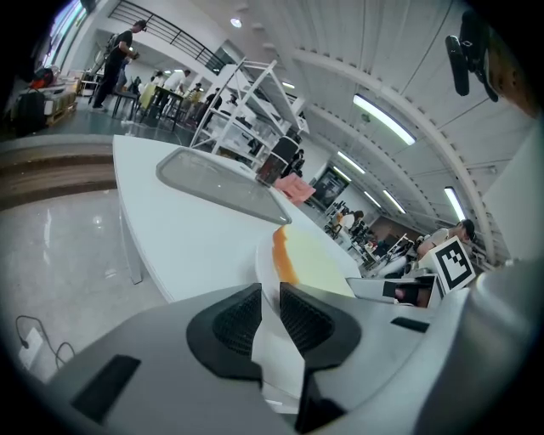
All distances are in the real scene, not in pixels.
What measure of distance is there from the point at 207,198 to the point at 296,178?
2607 millimetres

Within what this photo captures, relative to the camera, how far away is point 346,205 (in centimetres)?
441.8

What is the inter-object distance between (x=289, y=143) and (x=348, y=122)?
366.4cm

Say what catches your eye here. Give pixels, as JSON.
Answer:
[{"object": "bread", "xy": [310, 259]}]

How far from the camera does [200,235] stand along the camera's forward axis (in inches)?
6.32

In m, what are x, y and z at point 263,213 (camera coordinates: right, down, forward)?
(-0.016, -0.013, 0.319)

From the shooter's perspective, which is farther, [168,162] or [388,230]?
[388,230]

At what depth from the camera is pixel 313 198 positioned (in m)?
4.603

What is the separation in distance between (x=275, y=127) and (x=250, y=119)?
0.516 m

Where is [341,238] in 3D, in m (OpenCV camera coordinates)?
(1.753, 0.487, 2.940)

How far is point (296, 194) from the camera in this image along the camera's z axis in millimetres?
2506

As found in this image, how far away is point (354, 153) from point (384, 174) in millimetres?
1226

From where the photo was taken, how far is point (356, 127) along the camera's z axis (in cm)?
256.0

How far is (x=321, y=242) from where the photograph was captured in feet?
1.517

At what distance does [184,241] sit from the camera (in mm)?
138

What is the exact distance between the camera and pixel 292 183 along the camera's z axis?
2602 millimetres

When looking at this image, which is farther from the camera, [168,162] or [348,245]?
[348,245]

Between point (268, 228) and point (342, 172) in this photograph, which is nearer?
point (268, 228)
